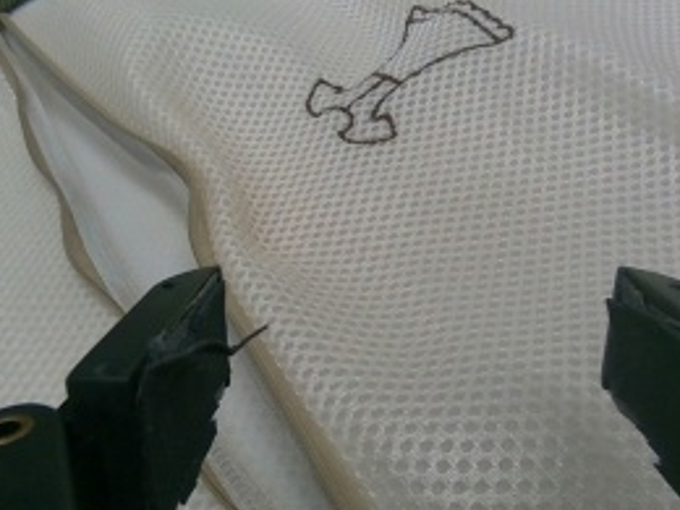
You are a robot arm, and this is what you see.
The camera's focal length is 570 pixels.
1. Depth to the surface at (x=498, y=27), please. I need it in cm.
~22.0 cm
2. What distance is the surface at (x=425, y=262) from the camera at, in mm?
~170 mm
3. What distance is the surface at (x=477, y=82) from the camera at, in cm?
~20.5 cm
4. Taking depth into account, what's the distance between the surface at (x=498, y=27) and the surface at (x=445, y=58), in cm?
~2.6 cm
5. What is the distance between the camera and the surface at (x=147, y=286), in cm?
~18.2 cm
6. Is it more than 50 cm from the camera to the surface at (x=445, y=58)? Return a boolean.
false
